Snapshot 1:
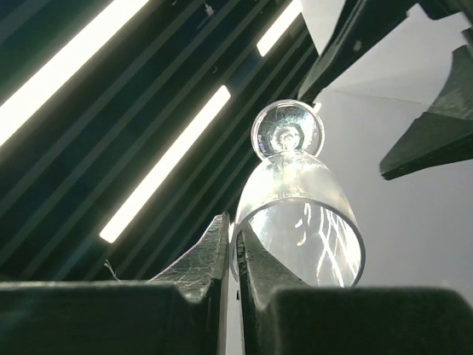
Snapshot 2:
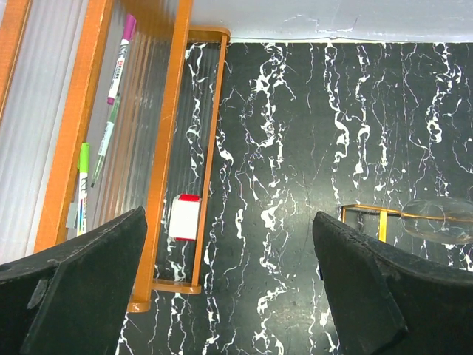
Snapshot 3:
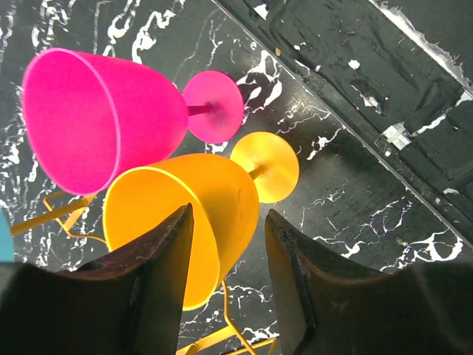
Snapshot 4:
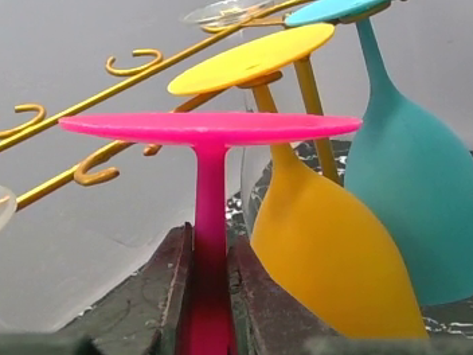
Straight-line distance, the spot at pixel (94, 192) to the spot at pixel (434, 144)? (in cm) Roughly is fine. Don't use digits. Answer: fifty-five centimetres
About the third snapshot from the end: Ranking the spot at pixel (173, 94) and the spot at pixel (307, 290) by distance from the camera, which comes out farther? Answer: the spot at pixel (307, 290)
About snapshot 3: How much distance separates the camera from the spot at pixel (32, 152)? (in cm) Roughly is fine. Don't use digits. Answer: forty-eight centimetres
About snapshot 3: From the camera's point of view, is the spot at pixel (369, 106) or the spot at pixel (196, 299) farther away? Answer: the spot at pixel (369, 106)
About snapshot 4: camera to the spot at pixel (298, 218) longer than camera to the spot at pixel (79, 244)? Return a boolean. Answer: false
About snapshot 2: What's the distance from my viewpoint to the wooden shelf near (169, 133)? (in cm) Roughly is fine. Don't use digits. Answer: thirty-nine centimetres
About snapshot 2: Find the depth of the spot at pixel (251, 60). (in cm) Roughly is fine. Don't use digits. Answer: fifty-seven centimetres
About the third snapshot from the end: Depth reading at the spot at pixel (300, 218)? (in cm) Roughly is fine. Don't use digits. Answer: fifty-two centimetres
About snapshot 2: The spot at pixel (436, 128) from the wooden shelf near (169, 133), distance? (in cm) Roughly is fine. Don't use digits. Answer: forty-nine centimetres
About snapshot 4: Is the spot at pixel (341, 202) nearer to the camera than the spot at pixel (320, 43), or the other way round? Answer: the spot at pixel (320, 43)
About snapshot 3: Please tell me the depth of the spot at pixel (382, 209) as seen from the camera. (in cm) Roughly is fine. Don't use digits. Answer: twenty-six centimetres
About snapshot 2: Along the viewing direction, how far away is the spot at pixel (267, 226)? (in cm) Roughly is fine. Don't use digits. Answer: fifty-two centimetres
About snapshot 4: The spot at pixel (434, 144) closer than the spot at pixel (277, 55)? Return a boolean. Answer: false
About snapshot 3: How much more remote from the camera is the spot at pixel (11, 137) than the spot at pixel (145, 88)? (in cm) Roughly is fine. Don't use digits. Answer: thirty-two centimetres
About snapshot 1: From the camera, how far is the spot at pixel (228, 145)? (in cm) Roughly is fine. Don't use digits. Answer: two hundred fifty-six centimetres
